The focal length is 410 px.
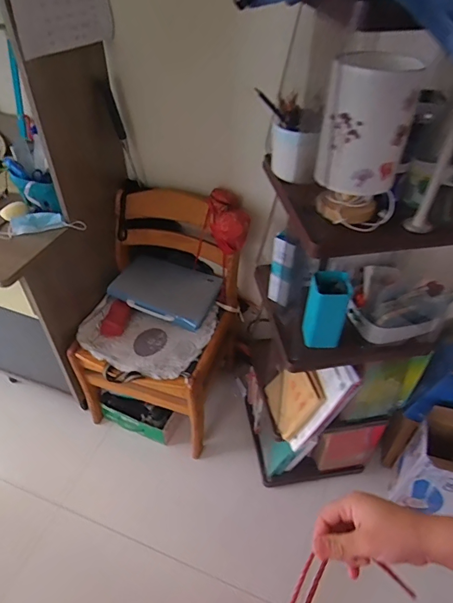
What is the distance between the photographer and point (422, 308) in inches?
36.12

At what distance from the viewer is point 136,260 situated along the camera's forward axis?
58.06 inches

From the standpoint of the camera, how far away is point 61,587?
115.9 centimetres

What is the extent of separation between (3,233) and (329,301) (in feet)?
2.92

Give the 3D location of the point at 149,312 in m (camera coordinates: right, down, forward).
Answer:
(-0.256, 0.036, 1.371)

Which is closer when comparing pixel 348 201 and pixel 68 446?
pixel 348 201

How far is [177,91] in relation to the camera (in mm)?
1095

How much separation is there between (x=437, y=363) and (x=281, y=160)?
74.5 centimetres

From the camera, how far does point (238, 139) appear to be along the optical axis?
3.497ft

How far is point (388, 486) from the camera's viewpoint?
1463 millimetres

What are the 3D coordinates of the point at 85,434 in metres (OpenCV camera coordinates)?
(-0.525, 0.496, 1.534)

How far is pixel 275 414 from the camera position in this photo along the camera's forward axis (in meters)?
1.20

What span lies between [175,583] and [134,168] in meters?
1.24

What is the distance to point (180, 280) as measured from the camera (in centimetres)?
150.7

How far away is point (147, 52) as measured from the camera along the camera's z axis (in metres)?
1.07

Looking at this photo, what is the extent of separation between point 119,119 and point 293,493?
1323 millimetres

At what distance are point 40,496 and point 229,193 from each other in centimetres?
117.0

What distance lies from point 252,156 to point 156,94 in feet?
1.10

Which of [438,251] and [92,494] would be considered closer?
[438,251]

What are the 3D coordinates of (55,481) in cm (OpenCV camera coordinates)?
(-58.6, 61.8, 141.3)

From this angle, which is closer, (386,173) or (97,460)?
(386,173)

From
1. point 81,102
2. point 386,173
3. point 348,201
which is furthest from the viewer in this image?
point 81,102

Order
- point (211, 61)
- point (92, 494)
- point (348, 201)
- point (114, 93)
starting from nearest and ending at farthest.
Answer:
point (348, 201)
point (211, 61)
point (114, 93)
point (92, 494)
